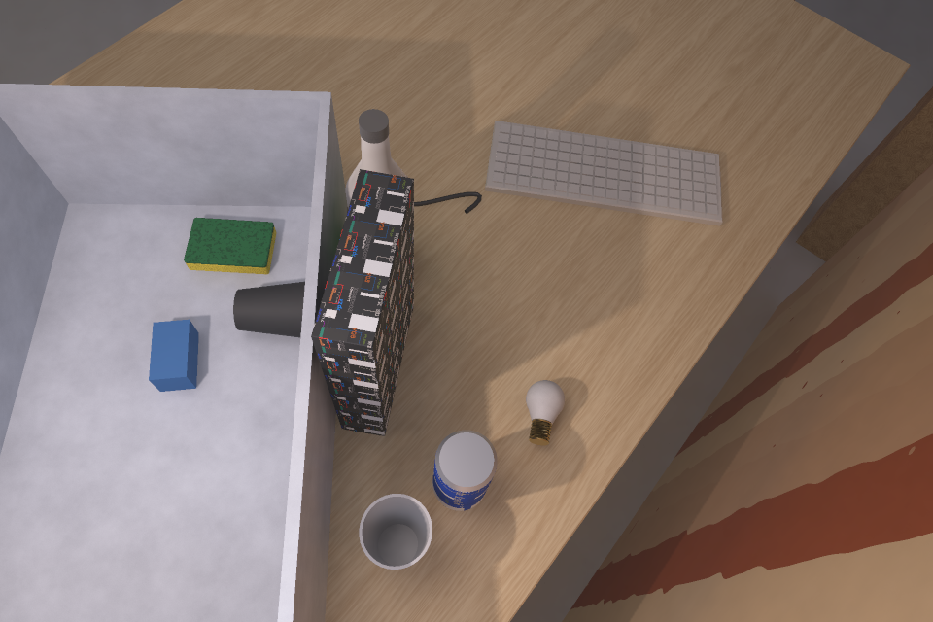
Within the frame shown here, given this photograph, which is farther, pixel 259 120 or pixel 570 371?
pixel 570 371

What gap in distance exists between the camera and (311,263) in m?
0.692

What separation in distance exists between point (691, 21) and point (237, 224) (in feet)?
2.850

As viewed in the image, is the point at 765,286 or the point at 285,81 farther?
the point at 765,286

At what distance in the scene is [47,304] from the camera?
0.884 metres

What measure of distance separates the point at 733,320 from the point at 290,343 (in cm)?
134.9

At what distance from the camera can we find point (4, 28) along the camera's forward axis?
2.111m

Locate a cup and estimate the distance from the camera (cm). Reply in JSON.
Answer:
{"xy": [396, 531], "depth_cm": 78.9}

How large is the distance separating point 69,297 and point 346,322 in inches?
20.13

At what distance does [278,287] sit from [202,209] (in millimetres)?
216

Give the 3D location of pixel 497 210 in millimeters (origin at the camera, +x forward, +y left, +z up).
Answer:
(1003, -45, 149)

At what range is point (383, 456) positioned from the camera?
83.1 centimetres

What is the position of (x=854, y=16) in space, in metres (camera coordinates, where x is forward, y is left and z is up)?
(2.419, -1.389, 1.055)

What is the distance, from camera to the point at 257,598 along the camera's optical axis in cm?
74.9

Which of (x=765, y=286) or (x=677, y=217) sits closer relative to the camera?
(x=677, y=217)

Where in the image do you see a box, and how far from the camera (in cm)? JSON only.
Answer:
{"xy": [368, 302], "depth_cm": 60.5}

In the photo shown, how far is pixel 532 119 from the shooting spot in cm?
108.6

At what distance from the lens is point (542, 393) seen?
83.1cm

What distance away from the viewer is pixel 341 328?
592 mm
